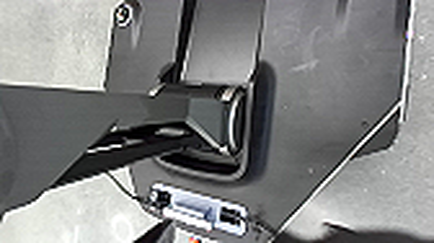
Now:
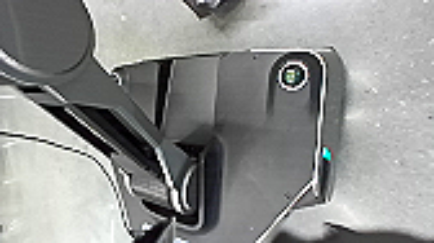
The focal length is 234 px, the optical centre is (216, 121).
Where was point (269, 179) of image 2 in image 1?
[339, 108]
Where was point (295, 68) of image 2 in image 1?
out of view
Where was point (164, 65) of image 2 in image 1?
out of view
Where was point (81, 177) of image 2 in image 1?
hidden
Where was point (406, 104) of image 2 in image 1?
out of view
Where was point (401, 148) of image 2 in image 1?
out of view
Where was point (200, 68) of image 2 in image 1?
out of view
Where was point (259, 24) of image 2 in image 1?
out of view
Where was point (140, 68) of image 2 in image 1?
out of view
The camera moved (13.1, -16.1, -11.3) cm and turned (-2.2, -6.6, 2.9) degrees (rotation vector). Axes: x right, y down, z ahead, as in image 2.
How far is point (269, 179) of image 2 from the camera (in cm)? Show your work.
Match in image 1: (339, 108)
Lens distortion: small
Corrected for the turn = (339, 108) rotated by (2.2, 6.6, -2.9) degrees = (375, 90)
Shift in x = 375 − 269 = 106 px
Pixels from centre = 375 − 216 = 159 px
Depth = (focal length × move right − pixels from centre × move ahead) ÷ shift = (234 × 13.1 − 159 × (-11.3)) ÷ 106 = (3065.4 − (-1796.7)) ÷ 106 = 4862.1 ÷ 106 = 45.9 cm
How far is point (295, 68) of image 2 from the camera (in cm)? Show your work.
Match in image 1: out of view, so can't triangulate
Estimated depth ≈ 43.3 cm
